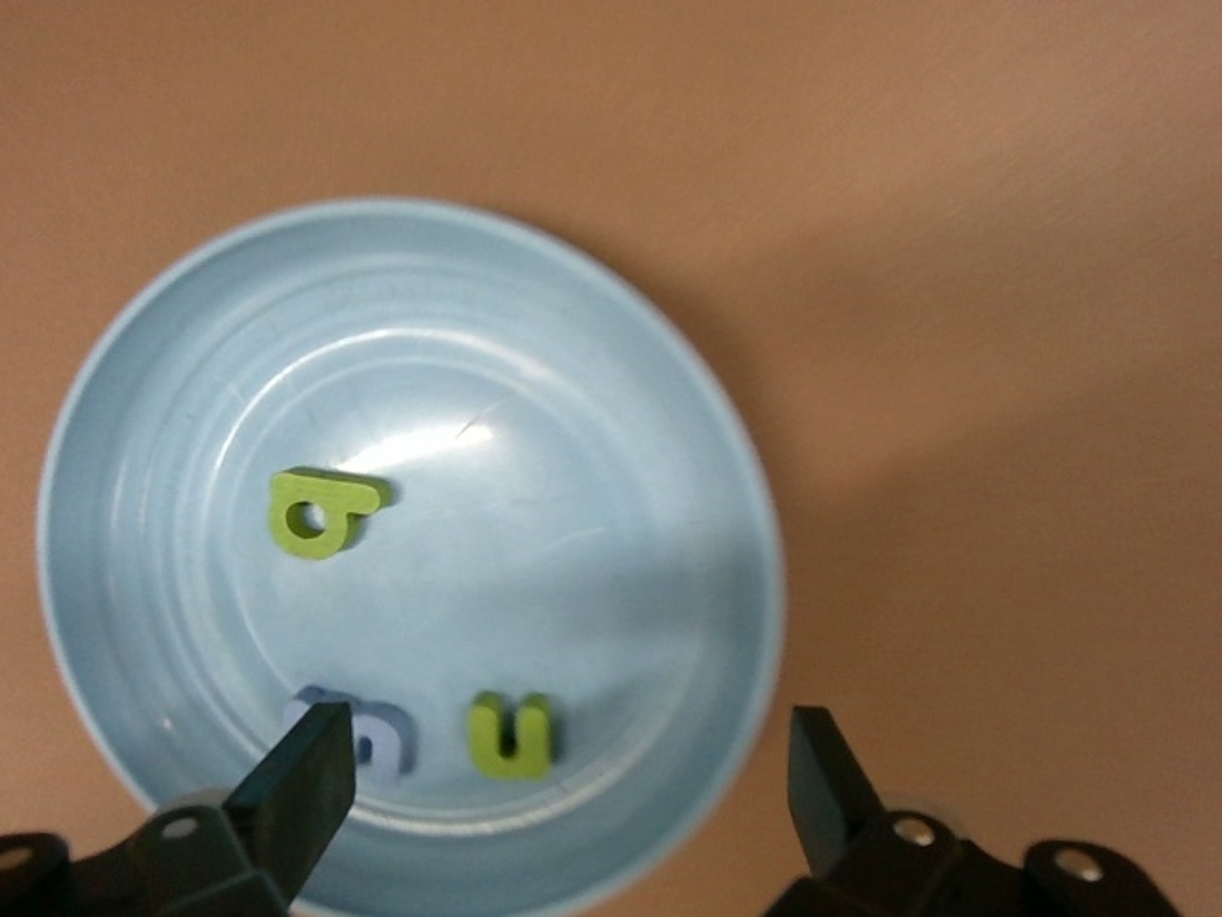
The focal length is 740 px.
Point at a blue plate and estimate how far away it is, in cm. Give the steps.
Location: (632, 381)
Edge pixels: (39, 558), (779, 558)
Size in pixels = 779 - 39 = 740 px
Actual size ~ 19.6 cm
Distance from the camera = focal length * actual size / size in pixels = 740 * 19.6 / 740 = 19.6 cm
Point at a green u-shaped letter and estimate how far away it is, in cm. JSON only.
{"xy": [510, 734], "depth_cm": 21.7}
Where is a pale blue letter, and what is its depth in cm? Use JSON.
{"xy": [373, 726], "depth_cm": 21.6}
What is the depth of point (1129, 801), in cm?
21.1
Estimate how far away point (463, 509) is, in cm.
21.0
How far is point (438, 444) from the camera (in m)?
0.208
